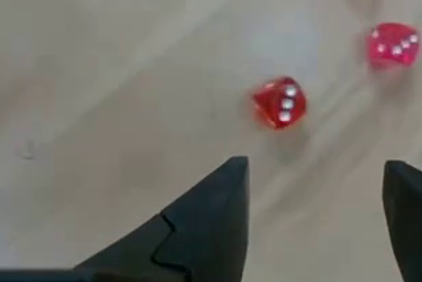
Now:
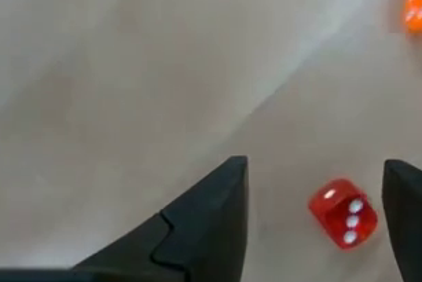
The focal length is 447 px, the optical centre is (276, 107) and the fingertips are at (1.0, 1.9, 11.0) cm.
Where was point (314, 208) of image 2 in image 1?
[253, 94]
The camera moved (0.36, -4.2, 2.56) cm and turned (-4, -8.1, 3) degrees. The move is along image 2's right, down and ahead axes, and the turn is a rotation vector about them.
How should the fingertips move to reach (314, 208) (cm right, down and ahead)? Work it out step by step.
Match in image 1: (253, 94)
Lens distortion: small
Corrected for the turn = (253, 94) rotated by (4, 8.1, -3) degrees = (315, 62)
Shift in y = 62 - 208 = -146 px
Pixels from centre = 62 - 107 = -45 px
Depth = (focal length · move down - pixels from centre · move ahead) / shift = (447 · (-4.2) - (-45) · 2.56) / (-146) = (-1877.4 - (-115.2)) / (-146) = -1762.2 / (-146) = 12.1 cm
Right of the camera = (x - centre x) · depth / focal length = (314 - 276) · 12.1 / 447 = 1.0 cm
Down from the camera = (y - centre y) · depth / focal length = (208 - 107) · 12.1 / 447 = 2.7 cm
Offset = (right, down, depth) - fingertips = (1.0, 2.7, 12.1) - (1.0, 1.9, 11.0) = (0.0, 0.8, 1.1) cm
Between the fingers? maybe
